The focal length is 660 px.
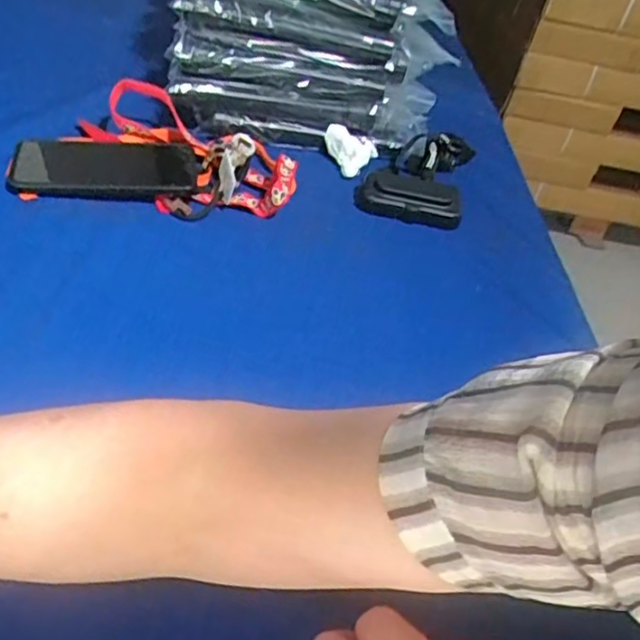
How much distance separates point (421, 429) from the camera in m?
0.283

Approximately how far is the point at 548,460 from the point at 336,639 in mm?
146

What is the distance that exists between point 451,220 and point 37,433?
19.97 inches

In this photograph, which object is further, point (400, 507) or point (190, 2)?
point (190, 2)

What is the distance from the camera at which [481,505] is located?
25.5 cm

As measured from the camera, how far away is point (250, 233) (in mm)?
655

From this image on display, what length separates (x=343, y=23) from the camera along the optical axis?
766 mm

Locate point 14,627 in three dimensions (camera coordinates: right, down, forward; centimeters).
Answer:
(-14.7, 14.8, 31.5)

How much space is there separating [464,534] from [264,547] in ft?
0.319

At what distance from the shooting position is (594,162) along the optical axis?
2.342 meters

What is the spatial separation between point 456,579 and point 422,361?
44.4 cm

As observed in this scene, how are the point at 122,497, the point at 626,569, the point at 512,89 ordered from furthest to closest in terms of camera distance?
the point at 512,89, the point at 122,497, the point at 626,569

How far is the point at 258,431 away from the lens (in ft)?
1.057

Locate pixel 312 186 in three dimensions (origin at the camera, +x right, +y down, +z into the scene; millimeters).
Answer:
(-9, -150, 737)

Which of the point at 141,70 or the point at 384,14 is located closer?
the point at 384,14

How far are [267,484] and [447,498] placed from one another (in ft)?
0.285

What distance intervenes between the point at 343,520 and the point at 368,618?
0.071 metres

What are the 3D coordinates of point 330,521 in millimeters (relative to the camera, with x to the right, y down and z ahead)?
(5, 89, 289)

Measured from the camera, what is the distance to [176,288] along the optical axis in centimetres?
64.4

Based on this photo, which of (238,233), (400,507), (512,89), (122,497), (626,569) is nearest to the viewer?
(626,569)

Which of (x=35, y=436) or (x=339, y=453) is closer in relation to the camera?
(x=339, y=453)

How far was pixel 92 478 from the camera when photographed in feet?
1.045

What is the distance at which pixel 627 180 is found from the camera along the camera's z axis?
2507mm
